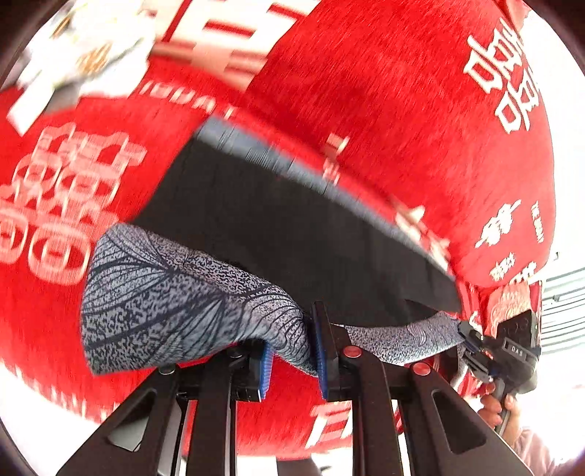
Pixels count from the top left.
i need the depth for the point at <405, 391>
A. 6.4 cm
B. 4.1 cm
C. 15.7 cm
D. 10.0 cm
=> A. 6.4 cm
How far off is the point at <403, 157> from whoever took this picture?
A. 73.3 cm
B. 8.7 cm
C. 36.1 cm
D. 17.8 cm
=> C. 36.1 cm
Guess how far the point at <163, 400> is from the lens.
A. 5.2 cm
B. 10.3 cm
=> A. 5.2 cm
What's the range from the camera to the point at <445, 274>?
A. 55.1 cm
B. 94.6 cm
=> A. 55.1 cm
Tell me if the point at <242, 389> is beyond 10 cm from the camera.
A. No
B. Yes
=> A. No
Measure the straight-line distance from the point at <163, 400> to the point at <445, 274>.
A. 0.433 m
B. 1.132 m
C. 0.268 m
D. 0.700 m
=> D. 0.700 m
